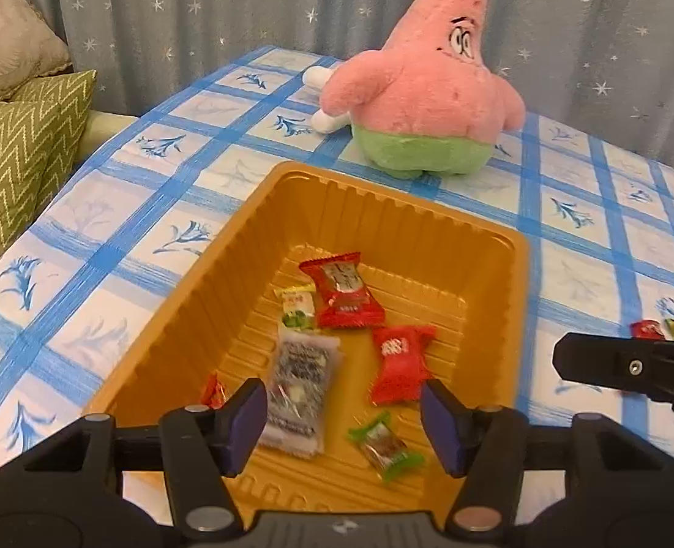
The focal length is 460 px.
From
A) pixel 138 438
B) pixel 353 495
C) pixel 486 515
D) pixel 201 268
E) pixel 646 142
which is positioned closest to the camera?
pixel 486 515

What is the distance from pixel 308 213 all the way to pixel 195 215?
112mm

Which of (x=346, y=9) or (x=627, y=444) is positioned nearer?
(x=627, y=444)

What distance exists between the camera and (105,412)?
208 millimetres

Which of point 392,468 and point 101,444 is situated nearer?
point 101,444

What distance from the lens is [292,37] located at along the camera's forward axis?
2.437 feet

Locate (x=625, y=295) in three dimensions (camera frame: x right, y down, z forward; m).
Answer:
(0.287, 0.021, 0.388)

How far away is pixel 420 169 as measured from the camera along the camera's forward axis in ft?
1.464

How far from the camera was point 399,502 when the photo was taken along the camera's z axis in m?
0.249

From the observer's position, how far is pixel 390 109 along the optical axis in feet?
1.321

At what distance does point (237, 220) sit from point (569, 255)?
0.323 m

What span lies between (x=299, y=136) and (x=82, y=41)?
78.7 centimetres

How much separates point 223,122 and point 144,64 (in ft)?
1.847

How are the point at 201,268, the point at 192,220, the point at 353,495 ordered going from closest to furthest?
the point at 353,495
the point at 201,268
the point at 192,220

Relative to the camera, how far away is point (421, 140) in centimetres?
41.1

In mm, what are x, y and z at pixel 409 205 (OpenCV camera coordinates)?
(56, -53, 350)

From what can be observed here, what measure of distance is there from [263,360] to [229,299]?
48 millimetres

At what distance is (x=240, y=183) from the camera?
0.443 m

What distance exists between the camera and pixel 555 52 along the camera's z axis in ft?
1.885

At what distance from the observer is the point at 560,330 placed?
35.3cm

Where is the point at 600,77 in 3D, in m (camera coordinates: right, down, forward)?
(0.453, -0.341, 0.642)

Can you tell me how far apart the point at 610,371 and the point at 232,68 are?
67.6 cm

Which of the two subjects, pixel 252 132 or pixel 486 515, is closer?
pixel 486 515
